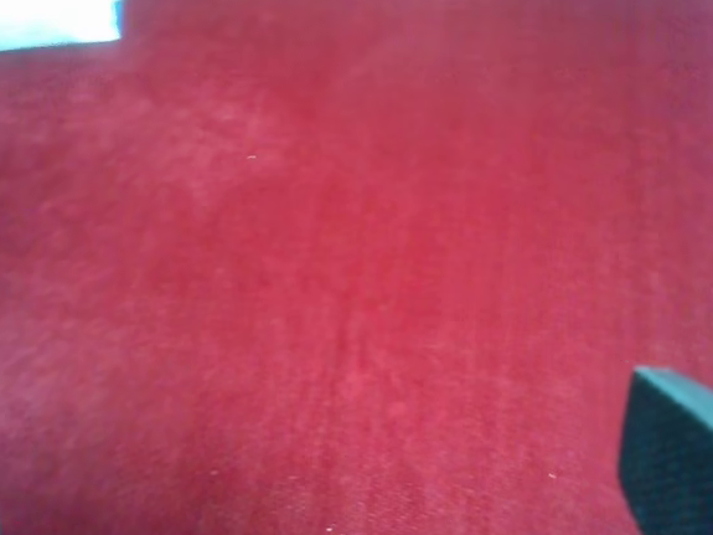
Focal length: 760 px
Which is nearer to the camera, would you say: pixel column 449, row 521 or the red cloth @ column 362, row 276?
Answer: Pretty sure it's pixel column 449, row 521.
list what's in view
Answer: A red fabric-like surface with a few pale specks, a dark textured piece at the lower right edge, and a bright white patch in the top left corner.
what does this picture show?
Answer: A close view of a mostly empty red, fabric-like surface, with a dark object poking in at the right and a bright patch in one corner.
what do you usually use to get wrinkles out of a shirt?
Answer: An iron
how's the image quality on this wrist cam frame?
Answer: It's soft and a bit blurry, with the top left corner blown out.
Along the viewing direction, how far away is pixel column 468, row 70?
Answer: I'd say 51.9 centimeters.
